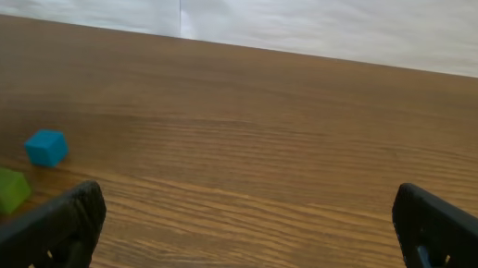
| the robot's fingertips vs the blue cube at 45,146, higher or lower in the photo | Lower |
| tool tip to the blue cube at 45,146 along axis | 178mm |
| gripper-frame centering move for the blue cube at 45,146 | Left 212mm; down 112mm |
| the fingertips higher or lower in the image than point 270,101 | Lower |
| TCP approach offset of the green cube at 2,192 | 113mm |
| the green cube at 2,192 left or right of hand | Left |
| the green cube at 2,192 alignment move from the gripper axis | Left 211mm; down 114mm |
